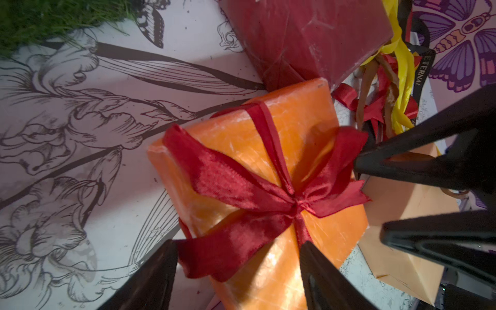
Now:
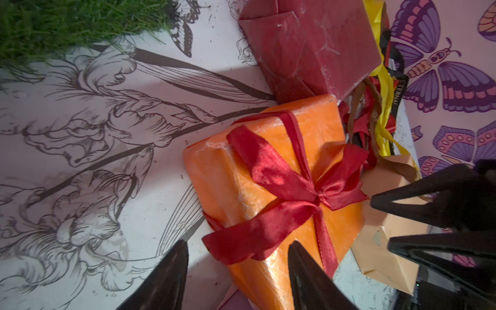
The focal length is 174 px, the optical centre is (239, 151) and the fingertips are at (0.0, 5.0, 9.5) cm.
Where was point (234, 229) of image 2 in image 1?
[194, 243]
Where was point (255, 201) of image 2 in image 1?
[210, 213]
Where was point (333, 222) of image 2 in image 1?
[322, 231]
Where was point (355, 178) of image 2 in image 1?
[344, 178]
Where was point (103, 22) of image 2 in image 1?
[52, 15]
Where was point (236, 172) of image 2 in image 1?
[182, 181]
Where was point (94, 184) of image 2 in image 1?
[55, 192]
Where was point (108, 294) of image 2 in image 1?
[76, 305]
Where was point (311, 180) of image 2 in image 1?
[289, 184]
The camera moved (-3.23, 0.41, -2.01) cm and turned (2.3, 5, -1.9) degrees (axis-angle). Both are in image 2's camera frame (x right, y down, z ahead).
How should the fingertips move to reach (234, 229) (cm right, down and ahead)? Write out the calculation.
In image 1: (194, 243)
Lens distortion: small
Corrected for the turn = (194, 243) rotated by (-2.3, -5, 1.9) degrees = (173, 253)
Parallax in x = 173 − 234 = -61 px
Pixels from centre = 173 − 239 = -66 px
Depth = (focal length × move right − pixels from centre × move ahead) ÷ parallax = (174 × (-3.23) − (-66) × (-2.01)) ÷ (-61) = (-562.02 − 132.66) ÷ (-61) = -694.68 ÷ (-61) = 11.4 cm
Right of the camera ≈ -0.4 cm
Down from the camera ≈ 4.8 cm
From the fingertips = (right, down, depth) − fingertips = (-0.4, 4.8, 11.4) − (0.0, 5.0, 9.5) = (-0.4, -0.2, 1.9) cm
Would the fingertips close on that exact spot? no
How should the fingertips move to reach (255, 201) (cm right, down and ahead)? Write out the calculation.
In image 1: (210, 213)
Lens distortion: small
Corrected for the turn = (210, 213) rotated by (-2.3, -5, 1.9) degrees = (191, 221)
Parallax in x = 191 − 255 = -64 px
Pixels from centre = 191 − 239 = -48 px
Depth = (focal length × move right − pixels from centre × move ahead) ÷ parallax = (174 × (-3.23) − (-48) × (-2.01)) ÷ (-64) = (-562.02 − 96.48) ÷ (-64) = -658.5 ÷ (-64) = 10.3 cm
Right of the camera ≈ 0.9 cm
Down from the camera ≈ 2.7 cm
From the fingertips = (right, down, depth) − fingertips = (0.9, 2.7, 10.3) − (0.0, 5.0, 9.5) = (0.9, -2.3, 0.8) cm
Would the fingertips close on that exact spot? no
